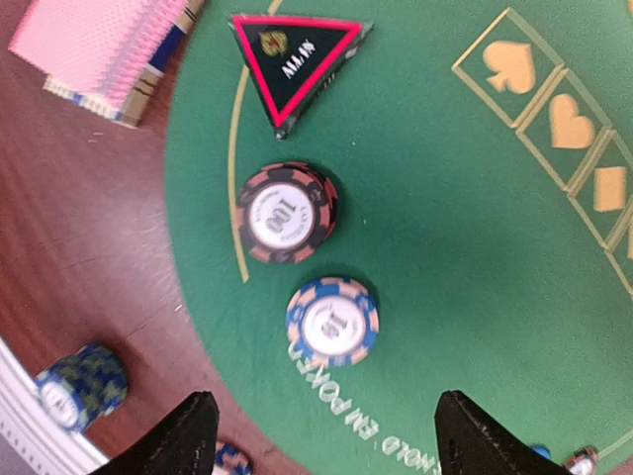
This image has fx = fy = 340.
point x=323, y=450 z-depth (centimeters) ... 16.5
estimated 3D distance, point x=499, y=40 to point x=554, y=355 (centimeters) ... 17.5
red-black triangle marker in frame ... Y.
